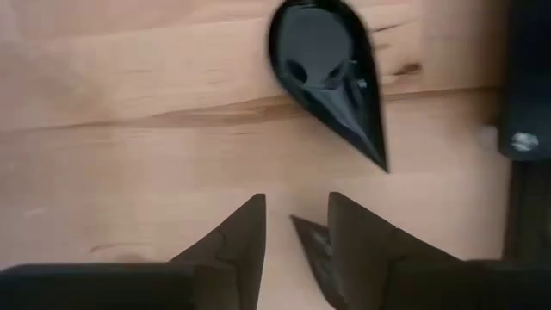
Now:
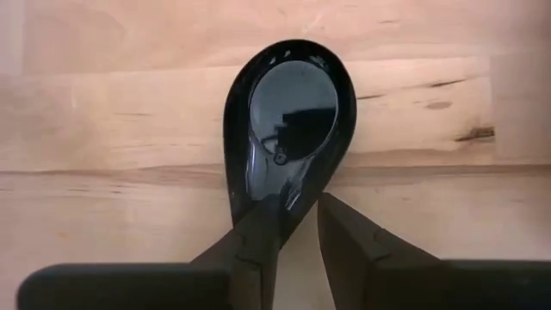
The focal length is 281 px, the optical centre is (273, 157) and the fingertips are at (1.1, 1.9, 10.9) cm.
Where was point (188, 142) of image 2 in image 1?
[189, 91]
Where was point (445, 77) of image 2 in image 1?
[386, 22]
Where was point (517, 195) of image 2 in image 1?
[438, 113]
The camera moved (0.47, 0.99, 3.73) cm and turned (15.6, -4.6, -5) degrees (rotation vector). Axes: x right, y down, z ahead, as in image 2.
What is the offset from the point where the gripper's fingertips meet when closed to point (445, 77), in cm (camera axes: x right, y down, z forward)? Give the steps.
Same point in image 1: (386, 22)
Lens distortion: small
Corrected for the turn = (386, 22) rotated by (-15.6, 4.6, 5) degrees = (410, 114)
Parallax in y = 114 - 77 = 37 px
Pixels from centre = 114 - 157 = -43 px
Depth = (focal length * move down - pixels from centre * move ahead) / parallax = (281 * 0.99 - (-43) * 3.73) / 37 = (278.19 - (-160.39)) / 37 = 438.58 / 37 = 11.9 cm
Right of the camera = (x - centre x) * depth / focal length = (445 - 273) * 11.9 / 281 = 7.3 cm
Down from the camera = (y - centre y) * depth / focal length = (77 - 157) * 11.9 / 281 = -3.4 cm
Offset = (right, down, depth) - fingertips = (7.3, -3.4, 11.9) - (1.1, 1.9, 10.9) = (6.2, -5.3, 1.0) cm
Between the fingers? no
